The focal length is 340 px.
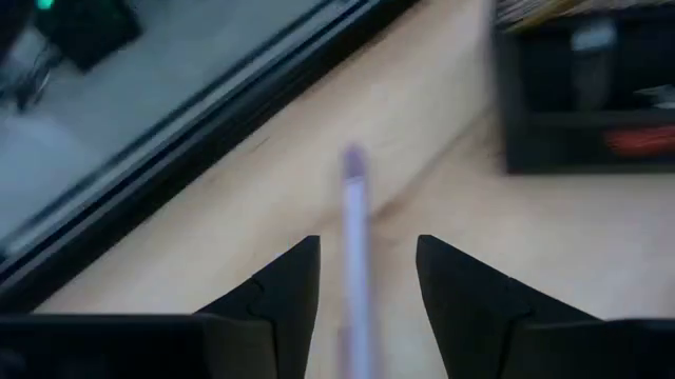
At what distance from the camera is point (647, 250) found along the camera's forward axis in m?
0.124

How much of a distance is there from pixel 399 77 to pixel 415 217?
92mm

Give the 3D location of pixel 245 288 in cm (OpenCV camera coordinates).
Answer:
(-1.9, 2.0, 7.0)

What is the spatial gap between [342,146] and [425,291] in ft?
0.338

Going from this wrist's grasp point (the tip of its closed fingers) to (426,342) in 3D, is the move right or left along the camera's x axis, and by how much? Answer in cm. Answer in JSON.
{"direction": "right", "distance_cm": 2.2}

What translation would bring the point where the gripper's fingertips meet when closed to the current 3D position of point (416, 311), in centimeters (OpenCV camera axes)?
(1.9, 2.7, 2.2)

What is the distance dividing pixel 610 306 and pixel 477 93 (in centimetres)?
11.5

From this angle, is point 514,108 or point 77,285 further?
point 77,285

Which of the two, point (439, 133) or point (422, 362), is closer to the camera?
point (422, 362)

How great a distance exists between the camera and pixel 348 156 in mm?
178

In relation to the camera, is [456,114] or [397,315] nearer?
[397,315]

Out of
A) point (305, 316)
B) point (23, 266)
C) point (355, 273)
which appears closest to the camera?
point (305, 316)

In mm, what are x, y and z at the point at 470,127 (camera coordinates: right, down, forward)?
(66, -33, 170)

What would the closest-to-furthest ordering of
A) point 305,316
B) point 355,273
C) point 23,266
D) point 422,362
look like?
point 305,316 → point 422,362 → point 355,273 → point 23,266

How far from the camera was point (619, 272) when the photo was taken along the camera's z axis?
123mm

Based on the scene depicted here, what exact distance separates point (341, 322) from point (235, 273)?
55 mm

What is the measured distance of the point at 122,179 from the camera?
0.601 ft

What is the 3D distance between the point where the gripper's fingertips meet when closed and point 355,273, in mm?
38

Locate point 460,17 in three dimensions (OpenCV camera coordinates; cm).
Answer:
(7.7, -11.3, 21.7)

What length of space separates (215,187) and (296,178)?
47mm

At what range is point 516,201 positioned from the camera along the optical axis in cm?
14.5

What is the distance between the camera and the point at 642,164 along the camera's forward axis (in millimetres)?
137

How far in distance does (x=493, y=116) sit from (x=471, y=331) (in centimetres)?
13.1

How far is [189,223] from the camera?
0.178 metres

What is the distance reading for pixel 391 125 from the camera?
0.598 ft

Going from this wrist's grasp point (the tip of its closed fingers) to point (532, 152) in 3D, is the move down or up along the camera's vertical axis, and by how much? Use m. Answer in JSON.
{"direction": "up", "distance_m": 0.036}

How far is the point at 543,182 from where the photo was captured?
0.147 meters
